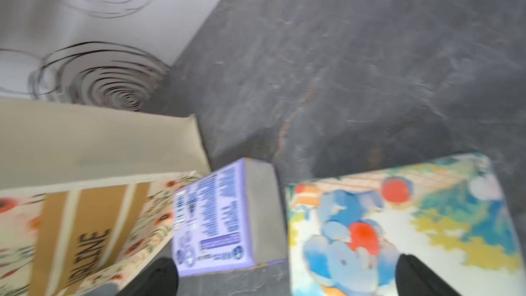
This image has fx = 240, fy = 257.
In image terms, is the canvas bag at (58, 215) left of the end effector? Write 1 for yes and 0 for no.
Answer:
1
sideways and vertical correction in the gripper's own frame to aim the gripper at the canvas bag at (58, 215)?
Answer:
left 242 mm / down 95 mm
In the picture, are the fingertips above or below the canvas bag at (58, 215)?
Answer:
below
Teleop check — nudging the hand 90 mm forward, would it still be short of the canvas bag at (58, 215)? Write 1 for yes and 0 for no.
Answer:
1
